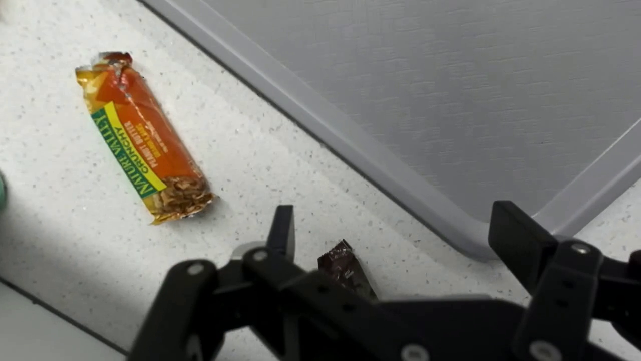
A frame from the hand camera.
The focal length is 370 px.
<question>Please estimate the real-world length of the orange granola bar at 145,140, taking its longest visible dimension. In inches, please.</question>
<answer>It measures roughly 4.8 inches.</answer>
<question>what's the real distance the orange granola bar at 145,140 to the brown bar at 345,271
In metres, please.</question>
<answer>Somewhere around 0.165 metres.</answer>
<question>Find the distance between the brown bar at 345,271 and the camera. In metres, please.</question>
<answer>0.263 metres or so.</answer>
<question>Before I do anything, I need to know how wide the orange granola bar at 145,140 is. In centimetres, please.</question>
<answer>It's about 4.4 centimetres across.</answer>
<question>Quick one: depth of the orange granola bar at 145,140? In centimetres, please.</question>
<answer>The depth is 24.6 centimetres.</answer>
